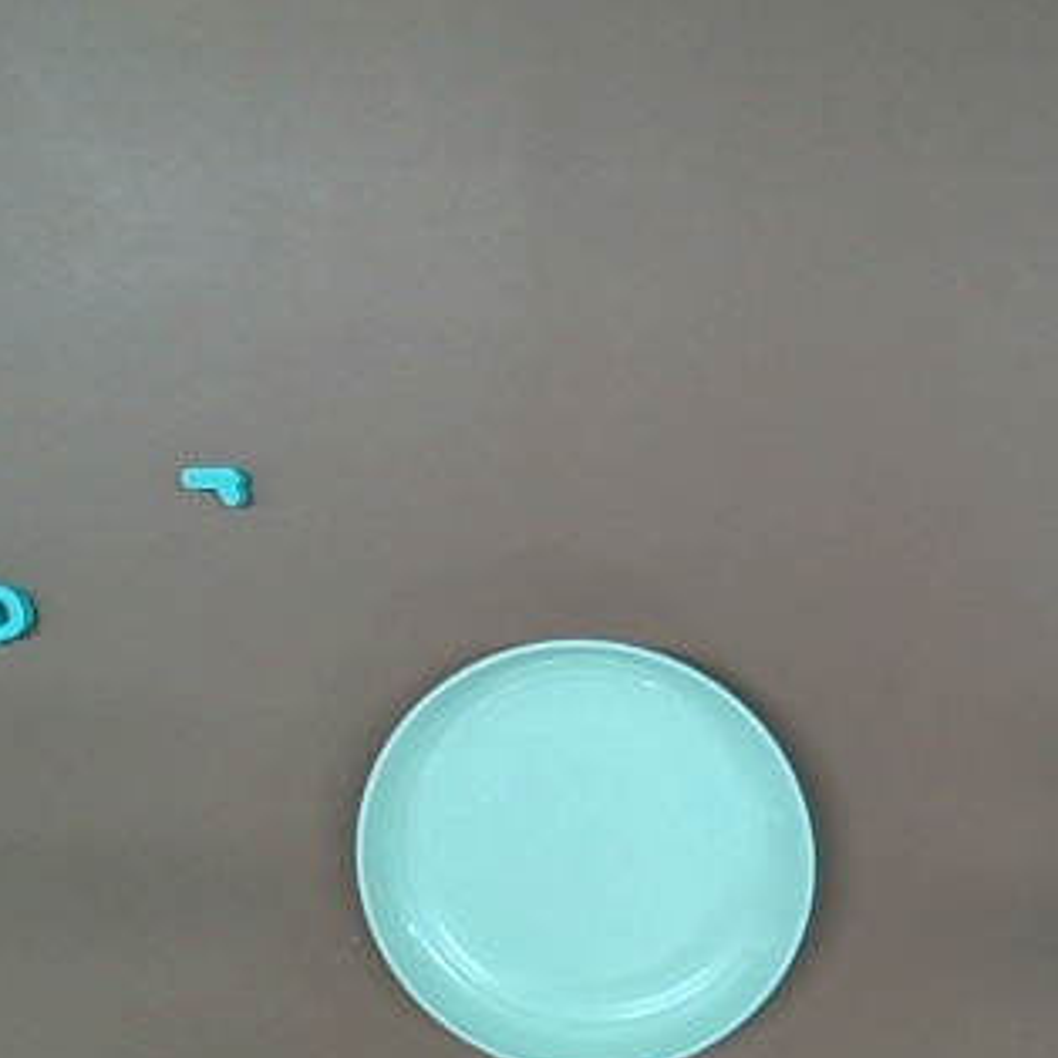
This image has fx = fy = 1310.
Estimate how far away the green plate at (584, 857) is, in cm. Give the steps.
True span ≈ 19.9 cm
Edges: (355, 859), (817, 859)
Span in pixels = 817 - 355 = 462 px
Depth = focal length × true span / span in pixels = 1310 × 19.9 / 462 = 56.4 cm
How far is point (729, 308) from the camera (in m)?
0.536
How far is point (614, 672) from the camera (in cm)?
55.7
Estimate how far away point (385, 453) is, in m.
0.555
